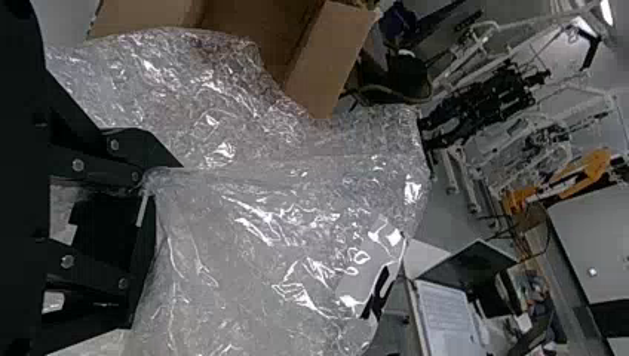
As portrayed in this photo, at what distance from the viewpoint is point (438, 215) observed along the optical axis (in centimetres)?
325.7

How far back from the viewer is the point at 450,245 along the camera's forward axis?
3173mm

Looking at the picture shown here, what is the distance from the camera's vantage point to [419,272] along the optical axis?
1.045m

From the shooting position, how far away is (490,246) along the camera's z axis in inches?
38.08

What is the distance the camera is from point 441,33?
4.455 m

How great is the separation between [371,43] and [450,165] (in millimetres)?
3008

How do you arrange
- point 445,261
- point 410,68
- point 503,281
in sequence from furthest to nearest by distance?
point 410,68, point 503,281, point 445,261

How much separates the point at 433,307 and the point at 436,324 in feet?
0.160

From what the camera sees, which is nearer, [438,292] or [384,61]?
[438,292]

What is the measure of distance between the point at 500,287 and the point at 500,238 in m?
3.782

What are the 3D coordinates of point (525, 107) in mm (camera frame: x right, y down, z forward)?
(1867, -625, 2882)

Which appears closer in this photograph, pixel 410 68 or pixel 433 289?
pixel 433 289

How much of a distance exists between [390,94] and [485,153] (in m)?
3.453

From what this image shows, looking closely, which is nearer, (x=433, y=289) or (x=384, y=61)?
(x=433, y=289)

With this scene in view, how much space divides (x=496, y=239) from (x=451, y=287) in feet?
12.319

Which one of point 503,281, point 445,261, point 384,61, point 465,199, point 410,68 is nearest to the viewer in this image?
point 445,261

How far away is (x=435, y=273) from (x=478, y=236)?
338.2cm

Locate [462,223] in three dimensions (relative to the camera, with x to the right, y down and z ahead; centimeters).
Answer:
(164.8, 53.7, 369.7)

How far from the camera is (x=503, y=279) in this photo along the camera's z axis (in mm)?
1279

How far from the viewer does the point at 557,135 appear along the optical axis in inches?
140.00

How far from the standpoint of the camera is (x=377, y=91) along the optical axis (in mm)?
1971

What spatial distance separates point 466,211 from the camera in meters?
3.994

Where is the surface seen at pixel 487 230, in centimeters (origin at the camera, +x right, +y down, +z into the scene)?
(228.0, 73.2, 433.9)
